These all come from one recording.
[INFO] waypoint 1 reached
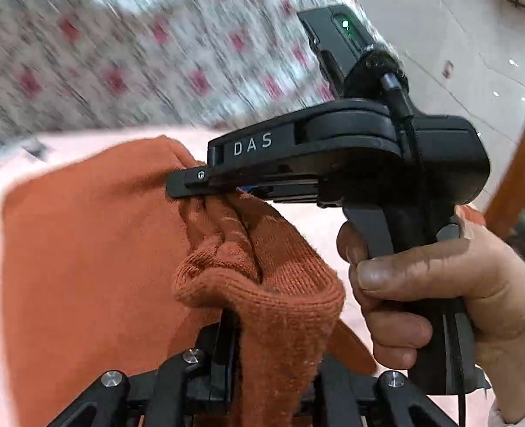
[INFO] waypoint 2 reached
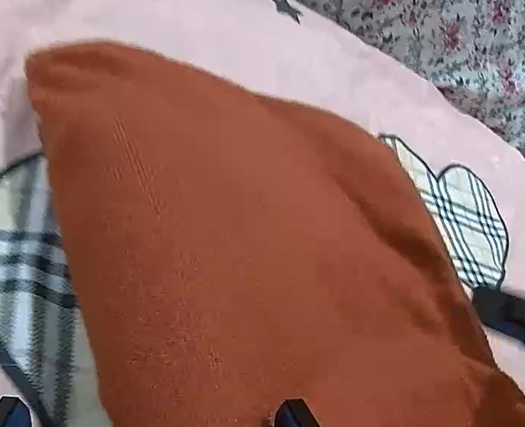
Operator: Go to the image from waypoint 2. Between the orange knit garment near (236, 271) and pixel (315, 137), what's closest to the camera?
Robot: orange knit garment near (236, 271)
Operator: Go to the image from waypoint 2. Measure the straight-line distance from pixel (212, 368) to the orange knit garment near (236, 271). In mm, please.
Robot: 39
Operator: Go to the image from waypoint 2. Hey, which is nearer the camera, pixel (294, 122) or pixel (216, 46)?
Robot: pixel (294, 122)
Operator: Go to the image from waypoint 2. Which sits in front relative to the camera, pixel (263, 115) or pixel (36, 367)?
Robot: pixel (36, 367)
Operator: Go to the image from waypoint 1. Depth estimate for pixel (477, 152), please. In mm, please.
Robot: 67
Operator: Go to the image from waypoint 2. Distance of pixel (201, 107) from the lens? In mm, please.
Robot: 215
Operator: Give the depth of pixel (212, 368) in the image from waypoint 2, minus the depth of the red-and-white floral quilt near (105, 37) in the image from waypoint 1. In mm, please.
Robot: -145
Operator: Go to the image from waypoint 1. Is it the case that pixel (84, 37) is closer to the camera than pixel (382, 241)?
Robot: no
